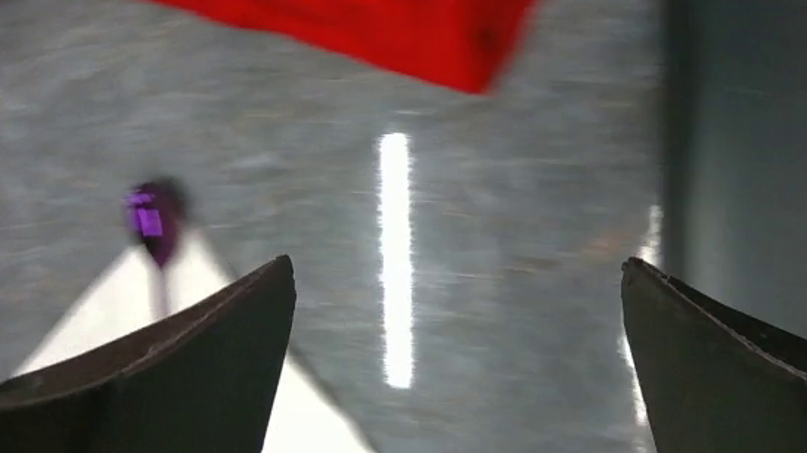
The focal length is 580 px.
The range from the camera to the purple spoon is 35.0 cm.
Aligning the TCP with the purple spoon requires a shift to the left.
